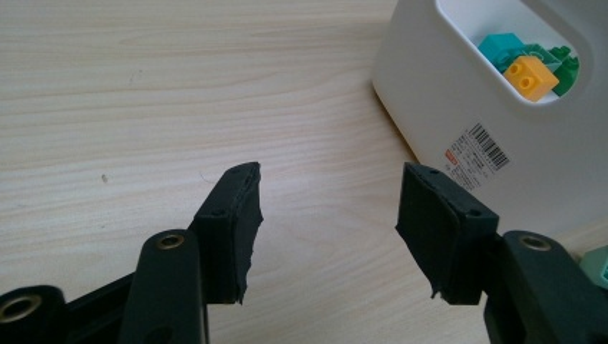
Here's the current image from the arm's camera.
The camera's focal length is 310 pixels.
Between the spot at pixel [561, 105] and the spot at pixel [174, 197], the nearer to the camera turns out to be the spot at pixel [561, 105].
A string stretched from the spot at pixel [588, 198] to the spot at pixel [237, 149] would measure 17.6 cm.
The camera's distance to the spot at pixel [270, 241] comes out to 17.0 cm.
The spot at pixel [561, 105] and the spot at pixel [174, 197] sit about 18.4 cm from each other.
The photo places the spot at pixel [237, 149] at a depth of 19.7 cm.
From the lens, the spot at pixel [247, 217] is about 8.7 cm away.
